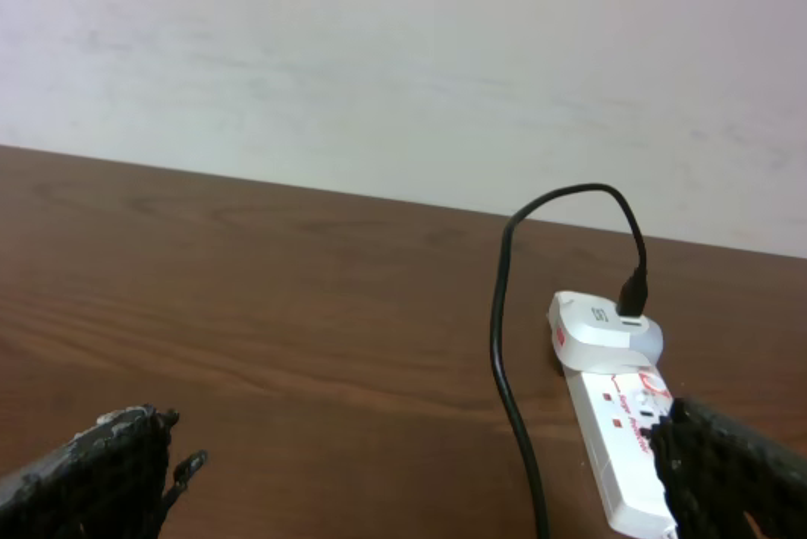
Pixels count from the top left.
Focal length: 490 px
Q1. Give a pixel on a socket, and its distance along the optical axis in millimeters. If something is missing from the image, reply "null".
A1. <619, 441>, 290 millimetres

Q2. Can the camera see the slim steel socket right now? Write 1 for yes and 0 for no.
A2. 0

